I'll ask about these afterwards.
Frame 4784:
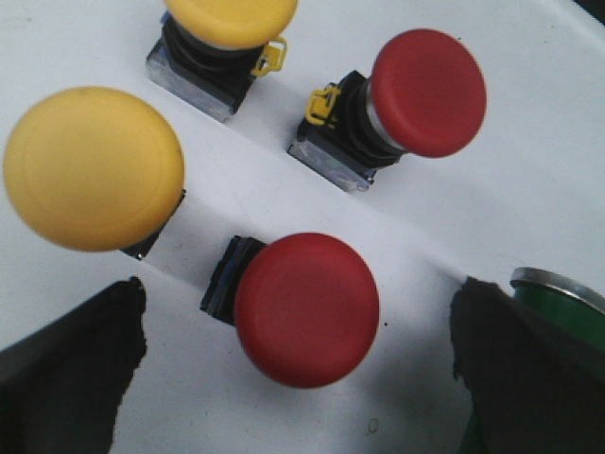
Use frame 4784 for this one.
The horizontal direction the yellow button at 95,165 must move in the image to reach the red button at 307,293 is right.
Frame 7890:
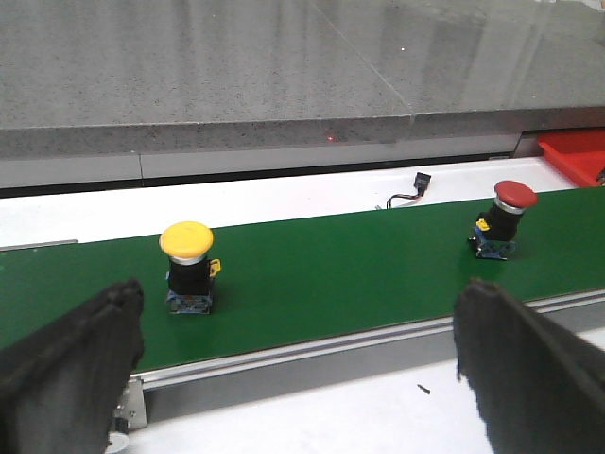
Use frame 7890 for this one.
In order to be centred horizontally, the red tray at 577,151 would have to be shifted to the left.
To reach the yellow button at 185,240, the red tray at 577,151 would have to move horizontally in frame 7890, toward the left.
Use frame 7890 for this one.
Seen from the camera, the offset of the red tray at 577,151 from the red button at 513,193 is 260 millimeters to the right, 80 millimeters up and 344 millimeters forward.
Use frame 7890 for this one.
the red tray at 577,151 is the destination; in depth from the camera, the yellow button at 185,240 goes farther
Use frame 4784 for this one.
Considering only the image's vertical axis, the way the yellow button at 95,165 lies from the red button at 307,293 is up.
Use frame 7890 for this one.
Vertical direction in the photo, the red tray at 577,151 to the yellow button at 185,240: down.
